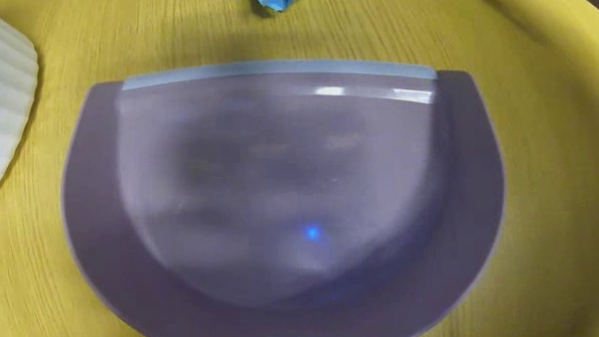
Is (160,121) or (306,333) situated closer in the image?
(306,333)

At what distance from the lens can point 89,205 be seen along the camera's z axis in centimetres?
13.1

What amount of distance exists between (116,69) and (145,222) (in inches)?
5.15

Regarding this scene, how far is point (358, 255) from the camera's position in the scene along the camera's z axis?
152 millimetres

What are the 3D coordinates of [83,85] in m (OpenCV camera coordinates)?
(-0.153, -0.078, 0.190)

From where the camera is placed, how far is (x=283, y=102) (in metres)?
0.168

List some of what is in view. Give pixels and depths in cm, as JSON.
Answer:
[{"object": "pale purple dustpan", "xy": [281, 189], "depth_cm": 16.3}]

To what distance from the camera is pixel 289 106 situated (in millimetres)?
168

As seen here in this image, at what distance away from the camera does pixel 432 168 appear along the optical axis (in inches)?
6.24

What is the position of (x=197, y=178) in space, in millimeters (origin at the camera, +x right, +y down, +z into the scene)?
(-53, 5, 164)

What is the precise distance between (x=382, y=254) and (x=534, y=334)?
0.569 ft

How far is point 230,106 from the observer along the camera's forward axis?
0.551ft

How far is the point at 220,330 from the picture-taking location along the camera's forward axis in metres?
0.117

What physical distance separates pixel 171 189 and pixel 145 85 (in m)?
0.071

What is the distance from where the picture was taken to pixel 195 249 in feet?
0.499

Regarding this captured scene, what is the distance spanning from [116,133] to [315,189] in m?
0.116
